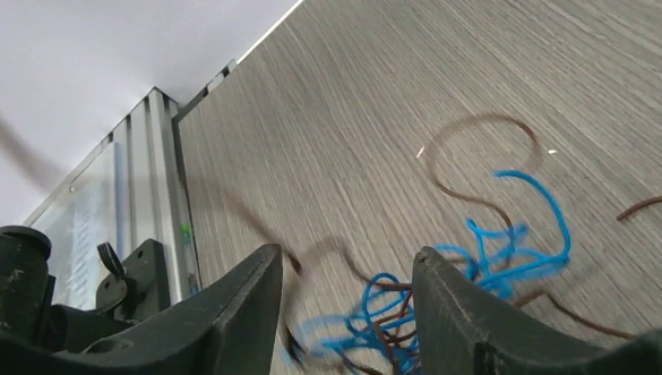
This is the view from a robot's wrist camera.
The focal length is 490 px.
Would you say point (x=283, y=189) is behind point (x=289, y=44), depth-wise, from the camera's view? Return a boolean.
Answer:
false
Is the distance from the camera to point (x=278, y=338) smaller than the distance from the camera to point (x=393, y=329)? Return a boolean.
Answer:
false
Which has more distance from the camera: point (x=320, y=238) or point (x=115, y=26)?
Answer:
point (x=115, y=26)
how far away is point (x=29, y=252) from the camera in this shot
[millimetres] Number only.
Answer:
252
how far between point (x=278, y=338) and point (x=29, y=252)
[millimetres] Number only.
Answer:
134
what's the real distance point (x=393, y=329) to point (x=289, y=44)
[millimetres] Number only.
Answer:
261
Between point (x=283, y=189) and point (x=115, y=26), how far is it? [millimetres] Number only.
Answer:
281
